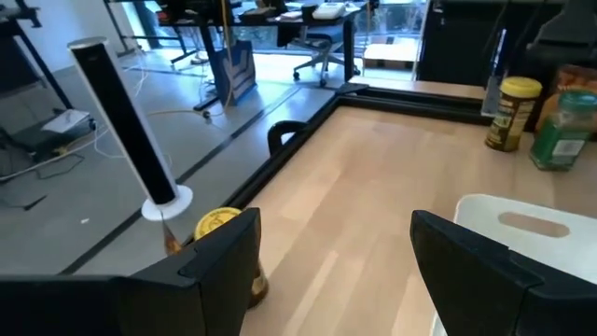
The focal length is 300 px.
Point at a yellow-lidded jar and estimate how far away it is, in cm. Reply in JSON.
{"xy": [520, 89], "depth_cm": 42.2}
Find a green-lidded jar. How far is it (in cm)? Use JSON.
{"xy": [569, 126], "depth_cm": 39.5}
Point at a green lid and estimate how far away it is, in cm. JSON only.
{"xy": [576, 99], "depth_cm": 38.3}
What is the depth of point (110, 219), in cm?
172.7
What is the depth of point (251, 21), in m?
2.012
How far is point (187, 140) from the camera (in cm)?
238.4
